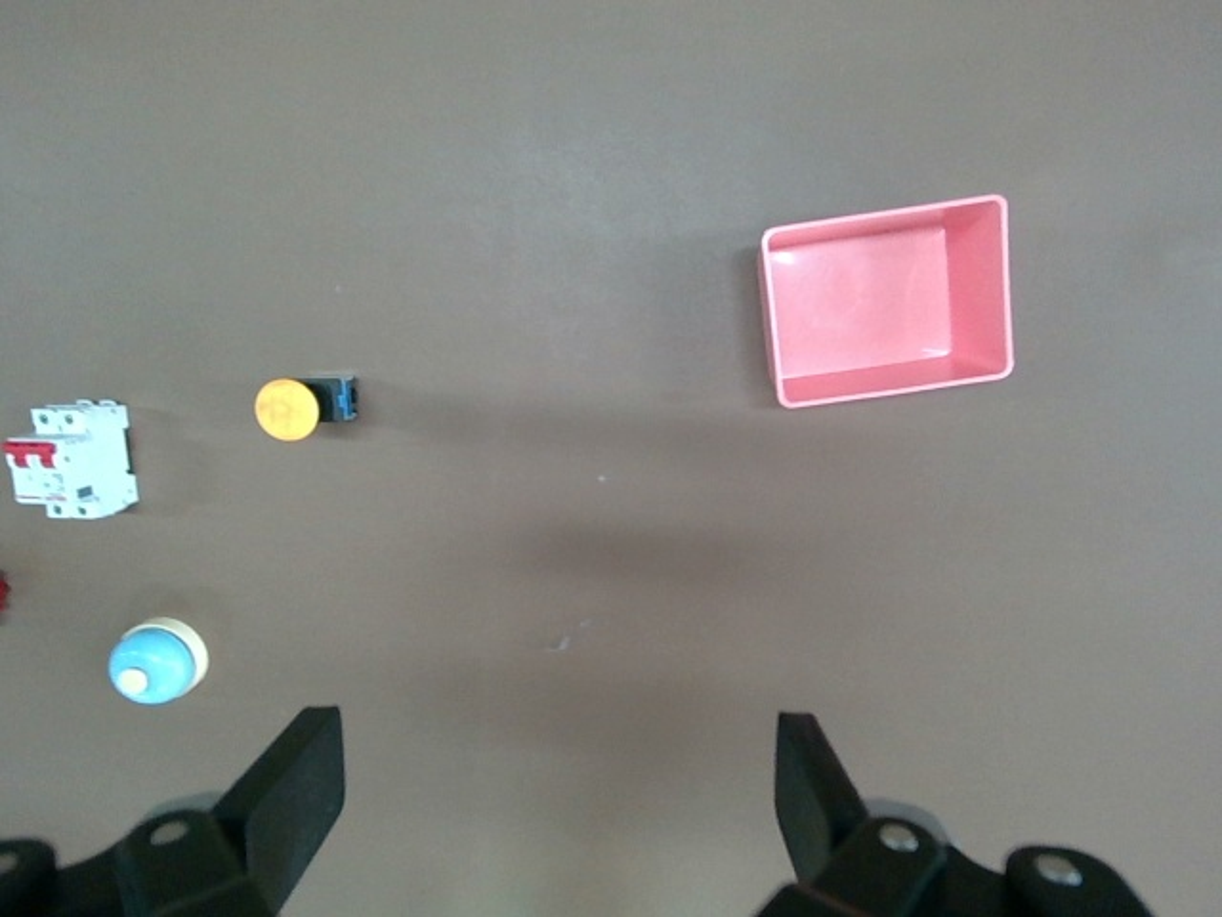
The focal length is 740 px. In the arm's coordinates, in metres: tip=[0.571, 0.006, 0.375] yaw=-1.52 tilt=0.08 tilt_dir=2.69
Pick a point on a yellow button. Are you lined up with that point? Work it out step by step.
Yellow button: pixel (287, 405)
Where the gripper would land: (614, 448)
Offset right in the image ~ -0.201 m
Offset up in the image ~ 0.041 m
Image right, in the arm's axes = (cos(yaw), sin(yaw)) = (cos(-1.52), sin(-1.52)) = (0.051, -0.999)
Image up, in the arm's axes = (-sin(yaw), cos(yaw)) = (0.999, 0.051)
Move = offset right * image right + offset up * image up = -0.201 * (0.051, -0.999) + 0.041 * (0.999, 0.051) = (0.031, 0.203) m
New position = tip + move = (0.571, 0.006) + (0.031, 0.203) = (0.602, 0.209) m
Distance to move = sqrt(0.031**2 + 0.203**2) = 0.205 m
Lined up (within 0.02 m)? 0.205 >= 0.02, so no
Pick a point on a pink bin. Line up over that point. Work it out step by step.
Pink bin: pixel (884, 304)
Where the gripper would land: (614, 448)
Offset right in the image ~ 0.189 m
Offset up in the image ~ 0.101 m
Image right, in the arm's axes = (cos(yaw), sin(yaw)) = (cos(-1.52), sin(-1.52)) = (0.051, -0.999)
Image up, in the arm's axes = (-sin(yaw), cos(yaw)) = (0.999, 0.051)
Move = offset right * image right + offset up * image up = 0.189 * (0.051, -0.999) + 0.101 * (0.999, 0.051) = (0.111, -0.184) m
New position = tip + move = (0.571, 0.006) + (0.111, -0.184) = (0.682, -0.178) m
Distance to move = sqrt(0.111**2 + (-0.184)**2) = 0.215 m
Lined up to begin with (within 0.02 m)? 0.215 >= 0.02, so no
